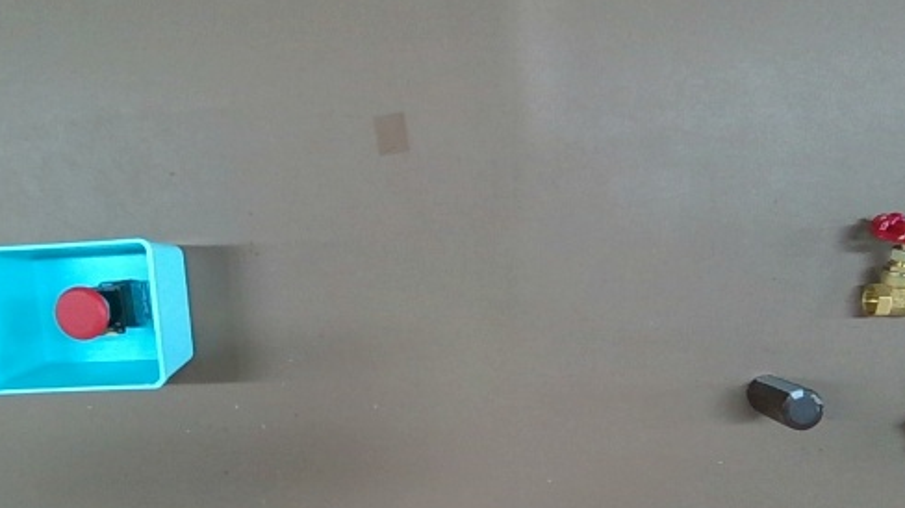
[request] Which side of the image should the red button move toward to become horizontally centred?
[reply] right
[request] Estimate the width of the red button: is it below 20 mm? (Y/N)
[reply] N
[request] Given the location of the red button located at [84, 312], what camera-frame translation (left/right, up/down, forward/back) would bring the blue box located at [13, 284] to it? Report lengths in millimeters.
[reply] right 81 mm, then down 23 mm, then back 51 mm
